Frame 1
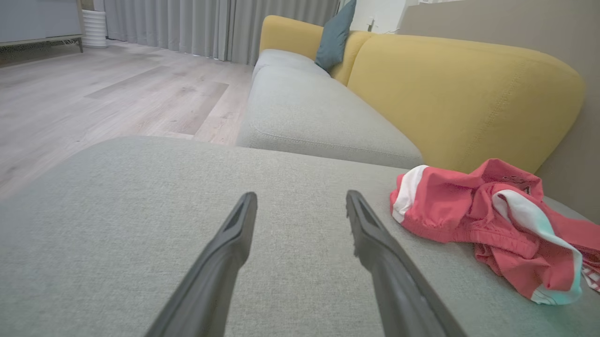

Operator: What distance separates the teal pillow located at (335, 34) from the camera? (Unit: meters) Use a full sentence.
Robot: Looking through the camera, the teal pillow located at (335, 34) is about 1.647 m away.
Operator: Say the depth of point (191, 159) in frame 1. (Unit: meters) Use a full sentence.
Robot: The range from the camera to point (191, 159) in frame 1 is 0.346 m.
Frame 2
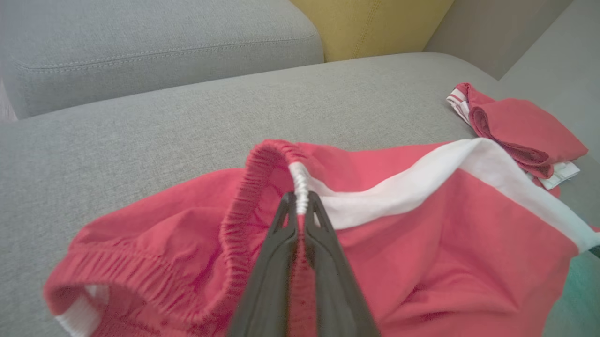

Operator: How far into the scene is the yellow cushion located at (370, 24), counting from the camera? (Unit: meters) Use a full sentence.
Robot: The camera sees the yellow cushion located at (370, 24) at a depth of 0.478 m.
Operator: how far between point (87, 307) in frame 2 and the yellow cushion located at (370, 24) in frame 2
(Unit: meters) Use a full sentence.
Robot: From point (87, 307) in frame 2 to the yellow cushion located at (370, 24) in frame 2 it is 0.597 m.
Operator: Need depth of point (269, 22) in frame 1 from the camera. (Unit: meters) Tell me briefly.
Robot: Point (269, 22) in frame 1 sits 2.429 m from the camera.
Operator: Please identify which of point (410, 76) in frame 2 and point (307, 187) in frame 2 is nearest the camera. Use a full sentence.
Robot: Weighing point (410, 76) in frame 2 against point (307, 187) in frame 2 for camera distance, the nearer is point (307, 187) in frame 2.
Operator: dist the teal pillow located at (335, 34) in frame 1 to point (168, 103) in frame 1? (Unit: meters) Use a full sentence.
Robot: Point (168, 103) in frame 1 lies at a distance from the teal pillow located at (335, 34) in frame 1 of about 1.258 m.
